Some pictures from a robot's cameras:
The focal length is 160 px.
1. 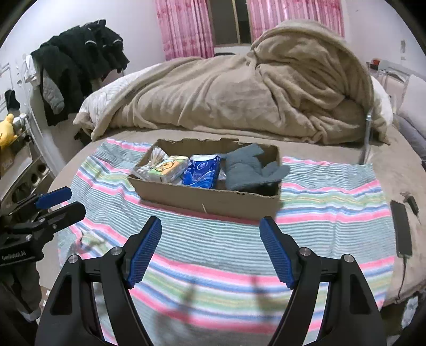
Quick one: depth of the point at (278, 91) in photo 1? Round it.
about 41 centimetres

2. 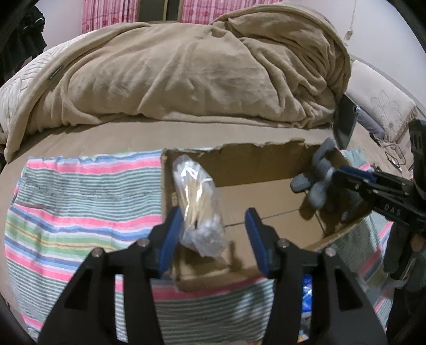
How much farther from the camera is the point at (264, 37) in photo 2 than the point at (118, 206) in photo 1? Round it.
5 centimetres

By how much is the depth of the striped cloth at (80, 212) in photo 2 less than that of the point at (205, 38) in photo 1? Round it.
187 centimetres

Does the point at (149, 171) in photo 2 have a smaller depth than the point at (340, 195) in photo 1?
yes

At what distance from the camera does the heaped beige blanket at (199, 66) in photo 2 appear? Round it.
about 29 centimetres

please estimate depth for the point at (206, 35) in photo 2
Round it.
about 41 centimetres

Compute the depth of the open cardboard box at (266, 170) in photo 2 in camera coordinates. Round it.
about 21 centimetres

